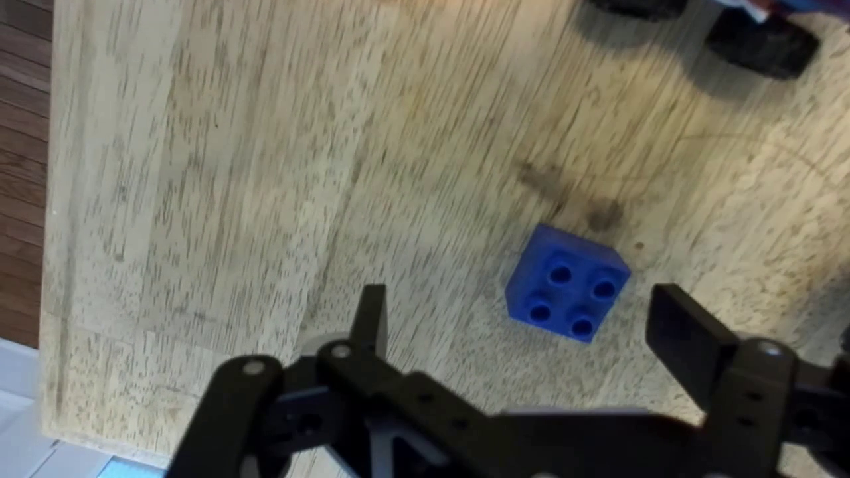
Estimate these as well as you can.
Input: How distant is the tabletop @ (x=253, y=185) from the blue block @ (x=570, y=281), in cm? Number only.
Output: 11.7
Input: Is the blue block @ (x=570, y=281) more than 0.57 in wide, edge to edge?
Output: yes
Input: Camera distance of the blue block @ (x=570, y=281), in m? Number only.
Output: 0.162
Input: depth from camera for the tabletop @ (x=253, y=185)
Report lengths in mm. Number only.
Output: 177
